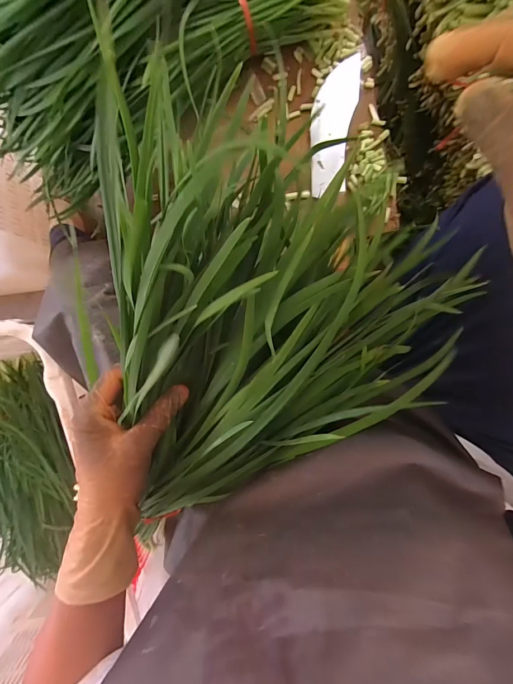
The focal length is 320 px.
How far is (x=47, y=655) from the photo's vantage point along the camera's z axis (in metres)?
0.269

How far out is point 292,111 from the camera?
0.452 meters

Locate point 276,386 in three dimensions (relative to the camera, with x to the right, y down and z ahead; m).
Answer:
(0.016, 0.035, 0.250)

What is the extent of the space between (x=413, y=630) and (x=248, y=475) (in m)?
0.180

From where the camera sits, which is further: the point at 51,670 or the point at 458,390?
the point at 458,390

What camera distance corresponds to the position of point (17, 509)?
0.769 meters

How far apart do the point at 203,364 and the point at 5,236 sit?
632mm

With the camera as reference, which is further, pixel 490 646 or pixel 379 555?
pixel 379 555

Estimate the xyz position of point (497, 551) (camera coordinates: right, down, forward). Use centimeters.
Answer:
(13.8, 12.0, 18.1)

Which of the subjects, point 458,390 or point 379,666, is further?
point 458,390

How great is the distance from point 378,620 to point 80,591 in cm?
22.8

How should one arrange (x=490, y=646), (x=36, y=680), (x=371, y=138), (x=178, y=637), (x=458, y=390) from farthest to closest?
(x=371, y=138)
(x=458, y=390)
(x=36, y=680)
(x=178, y=637)
(x=490, y=646)

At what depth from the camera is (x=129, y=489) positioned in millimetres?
246

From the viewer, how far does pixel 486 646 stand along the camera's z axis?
145mm

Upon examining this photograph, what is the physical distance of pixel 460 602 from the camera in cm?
16.2

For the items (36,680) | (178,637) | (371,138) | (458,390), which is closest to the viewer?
(178,637)

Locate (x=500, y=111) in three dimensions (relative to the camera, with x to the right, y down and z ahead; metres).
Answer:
(0.105, -0.099, 0.136)

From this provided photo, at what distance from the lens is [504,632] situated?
0.481ft

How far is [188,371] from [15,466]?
0.778m

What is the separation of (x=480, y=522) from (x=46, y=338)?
49.7cm

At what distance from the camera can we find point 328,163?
444 mm

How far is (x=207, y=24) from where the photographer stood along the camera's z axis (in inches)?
15.03

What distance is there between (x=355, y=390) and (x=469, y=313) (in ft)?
0.551
